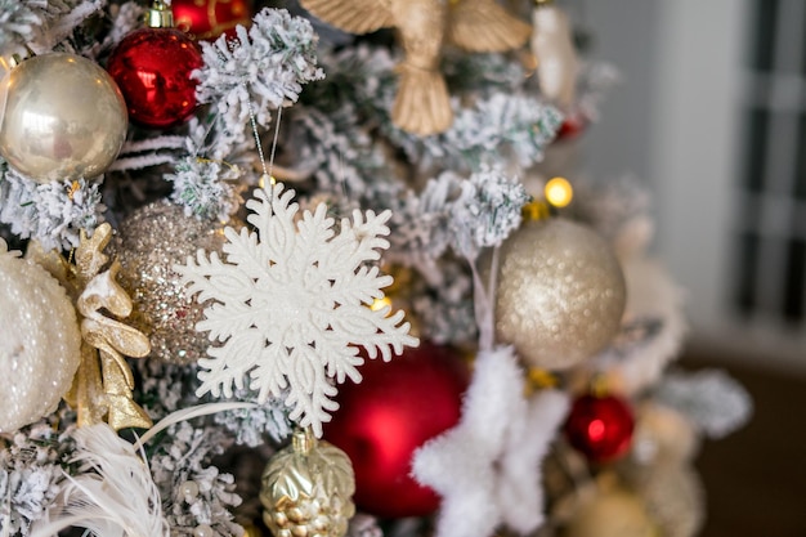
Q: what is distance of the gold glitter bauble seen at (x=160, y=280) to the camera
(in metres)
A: 0.638
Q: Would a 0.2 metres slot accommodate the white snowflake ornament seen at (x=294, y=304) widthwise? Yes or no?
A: Yes
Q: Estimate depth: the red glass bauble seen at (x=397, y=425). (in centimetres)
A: 70.3
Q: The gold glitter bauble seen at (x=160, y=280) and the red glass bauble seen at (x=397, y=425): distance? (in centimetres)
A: 15.1
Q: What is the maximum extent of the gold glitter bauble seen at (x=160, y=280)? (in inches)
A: 3.0
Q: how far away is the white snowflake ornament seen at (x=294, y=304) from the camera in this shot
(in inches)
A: 25.1
